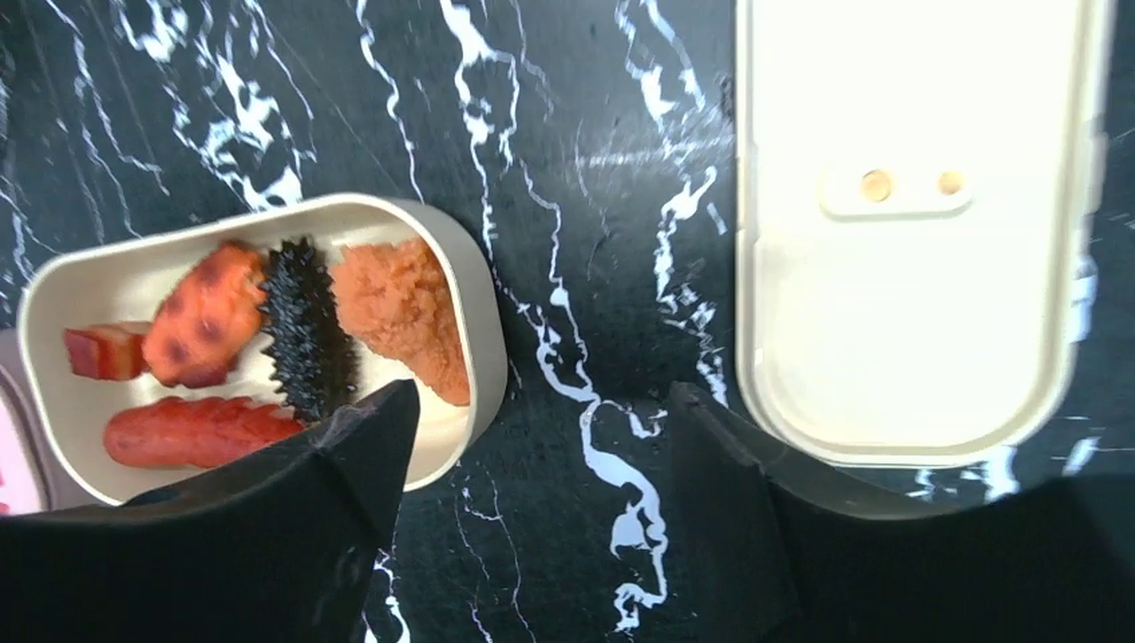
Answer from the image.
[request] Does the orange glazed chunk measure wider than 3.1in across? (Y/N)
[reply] N
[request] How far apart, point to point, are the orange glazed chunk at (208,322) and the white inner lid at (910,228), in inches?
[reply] 10.1in
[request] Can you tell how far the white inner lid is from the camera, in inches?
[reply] 7.2in
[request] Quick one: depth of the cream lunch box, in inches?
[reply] 8.1in
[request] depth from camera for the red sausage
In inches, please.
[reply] 9.1in
